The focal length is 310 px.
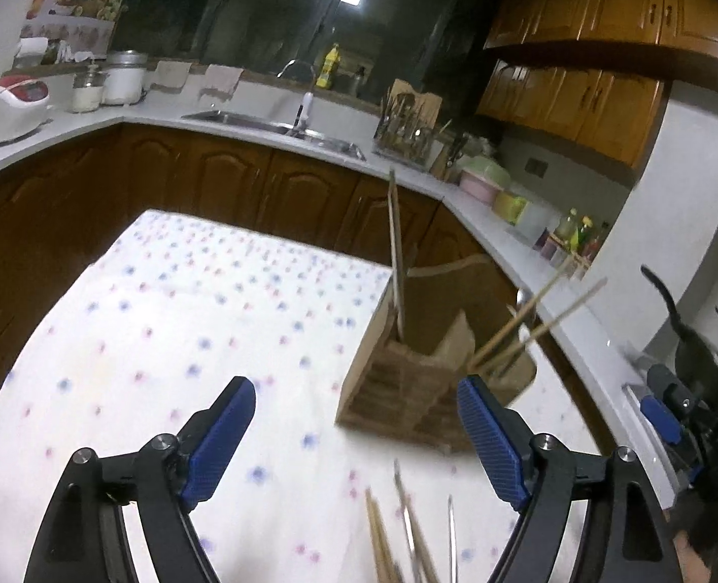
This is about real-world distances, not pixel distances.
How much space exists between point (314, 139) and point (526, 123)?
3.272 feet

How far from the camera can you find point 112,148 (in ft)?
2.910

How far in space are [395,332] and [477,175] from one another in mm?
1540

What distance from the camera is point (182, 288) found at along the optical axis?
349mm

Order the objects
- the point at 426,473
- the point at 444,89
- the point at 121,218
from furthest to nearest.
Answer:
the point at 444,89 > the point at 121,218 > the point at 426,473

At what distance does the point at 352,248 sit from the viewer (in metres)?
1.342

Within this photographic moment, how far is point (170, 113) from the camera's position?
1.037m

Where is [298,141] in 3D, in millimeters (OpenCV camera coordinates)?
(-230, -578, 1095)

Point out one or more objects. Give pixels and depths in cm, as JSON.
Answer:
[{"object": "dotted tablecloth", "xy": [165, 318], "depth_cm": 30.1}]

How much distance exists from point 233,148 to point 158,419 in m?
1.098

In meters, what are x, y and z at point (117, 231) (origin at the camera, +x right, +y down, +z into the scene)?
(-1.128, -0.289, 1.133)

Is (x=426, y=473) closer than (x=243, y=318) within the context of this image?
Yes

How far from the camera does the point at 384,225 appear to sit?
1294 millimetres

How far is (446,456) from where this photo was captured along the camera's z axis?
291 mm

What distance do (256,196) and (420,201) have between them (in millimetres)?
669

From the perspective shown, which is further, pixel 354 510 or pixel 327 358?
pixel 327 358

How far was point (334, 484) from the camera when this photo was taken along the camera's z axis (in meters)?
0.230

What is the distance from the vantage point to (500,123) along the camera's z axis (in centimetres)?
159.3
